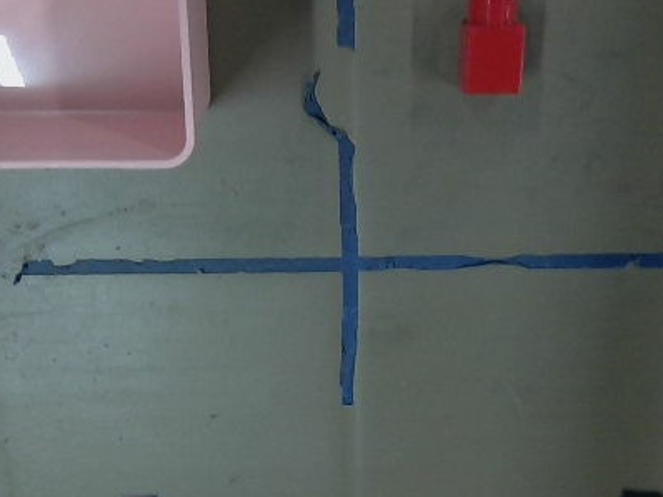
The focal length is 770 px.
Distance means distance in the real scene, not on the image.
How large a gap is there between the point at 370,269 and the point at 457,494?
18.0cm

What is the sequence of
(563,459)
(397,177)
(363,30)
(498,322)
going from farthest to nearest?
1. (563,459)
2. (498,322)
3. (397,177)
4. (363,30)

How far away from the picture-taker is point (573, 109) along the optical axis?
0.455 m

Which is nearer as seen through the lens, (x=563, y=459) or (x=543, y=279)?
(x=543, y=279)

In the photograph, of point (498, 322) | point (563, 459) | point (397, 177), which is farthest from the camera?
point (563, 459)

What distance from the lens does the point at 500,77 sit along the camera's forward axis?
0.420m

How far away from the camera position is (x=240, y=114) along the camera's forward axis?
46.0cm

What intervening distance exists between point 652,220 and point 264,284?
0.802ft

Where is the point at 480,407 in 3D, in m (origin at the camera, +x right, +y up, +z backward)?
(0.100, -0.107, -0.523)

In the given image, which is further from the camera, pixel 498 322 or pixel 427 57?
pixel 498 322

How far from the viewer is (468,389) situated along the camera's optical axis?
20.42 inches

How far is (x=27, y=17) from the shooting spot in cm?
44.2

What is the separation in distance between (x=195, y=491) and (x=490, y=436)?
0.210m

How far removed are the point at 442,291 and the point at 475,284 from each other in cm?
2.1

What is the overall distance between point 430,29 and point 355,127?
7.1 centimetres

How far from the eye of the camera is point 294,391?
1.713 feet

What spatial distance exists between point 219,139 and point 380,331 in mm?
161

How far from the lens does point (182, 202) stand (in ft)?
1.574

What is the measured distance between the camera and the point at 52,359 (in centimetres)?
51.8

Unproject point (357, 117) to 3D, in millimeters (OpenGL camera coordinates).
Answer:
(15, 78, -459)

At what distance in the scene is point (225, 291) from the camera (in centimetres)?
49.9

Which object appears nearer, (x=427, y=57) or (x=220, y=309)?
(x=427, y=57)

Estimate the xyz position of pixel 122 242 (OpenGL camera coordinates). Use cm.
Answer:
(-13.2, 0.4, -48.9)
